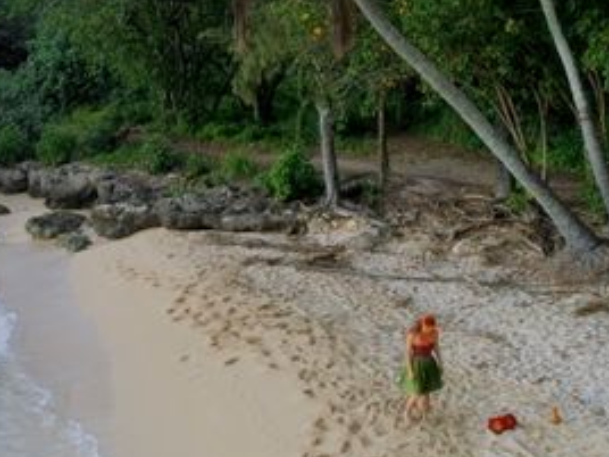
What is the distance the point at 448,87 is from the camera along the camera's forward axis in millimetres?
14242

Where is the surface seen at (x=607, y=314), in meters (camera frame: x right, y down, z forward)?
(3.96, 1.15, 13.14)

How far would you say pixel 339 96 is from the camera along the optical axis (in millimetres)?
18901

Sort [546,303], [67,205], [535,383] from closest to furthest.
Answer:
[535,383] < [546,303] < [67,205]

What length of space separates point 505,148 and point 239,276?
15.3 feet

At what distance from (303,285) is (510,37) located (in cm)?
516

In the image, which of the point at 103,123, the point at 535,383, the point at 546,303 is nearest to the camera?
the point at 535,383

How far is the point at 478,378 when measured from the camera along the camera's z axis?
11157mm

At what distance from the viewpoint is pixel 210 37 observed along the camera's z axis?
87.0ft

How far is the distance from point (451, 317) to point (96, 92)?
2499cm

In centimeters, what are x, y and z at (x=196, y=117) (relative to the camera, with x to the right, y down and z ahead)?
(-370, -381, 3140)

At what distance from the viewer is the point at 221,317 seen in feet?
45.2

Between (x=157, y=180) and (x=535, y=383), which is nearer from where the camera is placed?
(x=535, y=383)

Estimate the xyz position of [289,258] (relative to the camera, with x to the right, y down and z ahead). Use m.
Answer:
(-0.29, 0.53, 16.86)

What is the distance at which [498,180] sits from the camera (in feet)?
63.8

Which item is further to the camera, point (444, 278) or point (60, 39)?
point (60, 39)

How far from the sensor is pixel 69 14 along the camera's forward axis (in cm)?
2858

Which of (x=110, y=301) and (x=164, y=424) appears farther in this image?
(x=110, y=301)

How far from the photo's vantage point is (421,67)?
14.2 metres

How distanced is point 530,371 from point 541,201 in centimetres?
424

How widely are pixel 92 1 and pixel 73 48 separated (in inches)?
234

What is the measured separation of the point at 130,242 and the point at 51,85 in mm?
17444

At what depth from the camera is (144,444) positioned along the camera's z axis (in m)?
10.6
